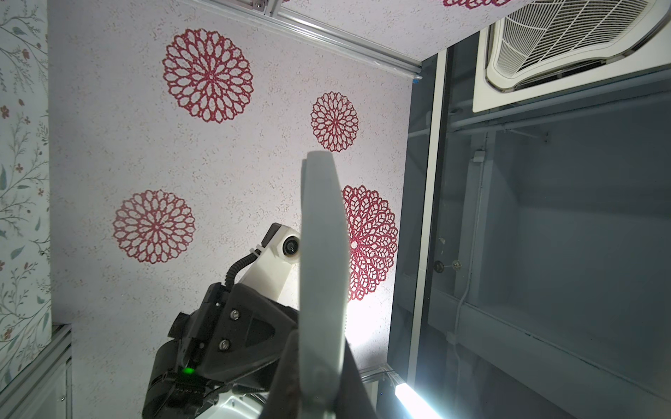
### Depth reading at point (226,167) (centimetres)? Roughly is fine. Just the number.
61

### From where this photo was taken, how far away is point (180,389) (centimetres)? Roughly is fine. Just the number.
24

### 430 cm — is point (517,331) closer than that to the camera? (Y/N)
Y

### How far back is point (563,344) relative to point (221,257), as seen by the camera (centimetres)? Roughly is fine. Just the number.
118

